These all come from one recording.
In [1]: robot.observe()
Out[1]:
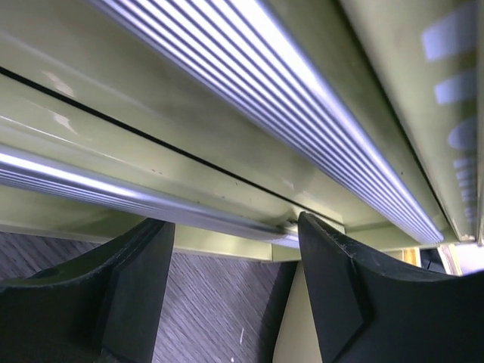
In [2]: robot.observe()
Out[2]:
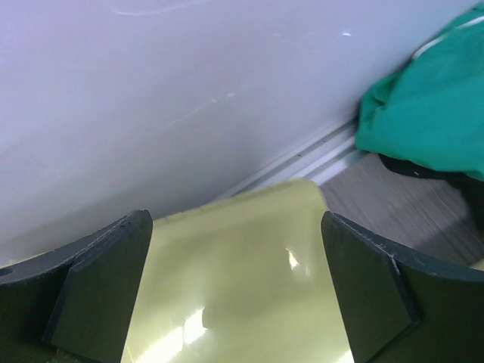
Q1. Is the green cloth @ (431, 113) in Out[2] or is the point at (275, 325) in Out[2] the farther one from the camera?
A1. Of the green cloth @ (431, 113) in Out[2] and the point at (275, 325) in Out[2], the more remote from the camera is the green cloth @ (431, 113) in Out[2].

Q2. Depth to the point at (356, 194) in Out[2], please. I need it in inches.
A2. The point at (356, 194) in Out[2] is at a depth of 14.8 inches.

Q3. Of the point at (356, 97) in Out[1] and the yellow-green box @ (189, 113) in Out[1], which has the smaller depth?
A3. Between the point at (356, 97) in Out[1] and the yellow-green box @ (189, 113) in Out[1], the one that comes first in depth is the point at (356, 97) in Out[1].

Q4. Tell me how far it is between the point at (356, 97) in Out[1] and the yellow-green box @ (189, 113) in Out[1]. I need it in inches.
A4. As the crow flies, the point at (356, 97) in Out[1] to the yellow-green box @ (189, 113) in Out[1] is 1.8 inches.

